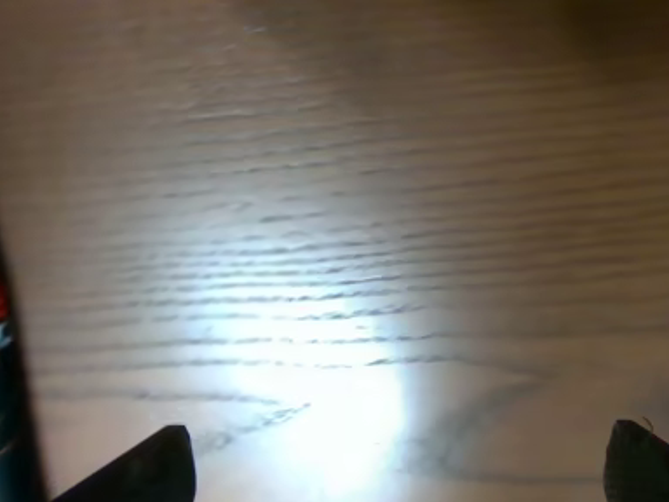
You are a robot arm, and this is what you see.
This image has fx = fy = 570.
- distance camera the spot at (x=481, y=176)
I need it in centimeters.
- about 18 cm
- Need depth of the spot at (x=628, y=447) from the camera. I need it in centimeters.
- about 8 cm
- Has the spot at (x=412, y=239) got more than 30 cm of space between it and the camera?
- no
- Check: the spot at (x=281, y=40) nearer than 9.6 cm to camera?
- no
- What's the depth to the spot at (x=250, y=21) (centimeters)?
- about 17 cm
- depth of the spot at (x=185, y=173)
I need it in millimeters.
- about 182 mm
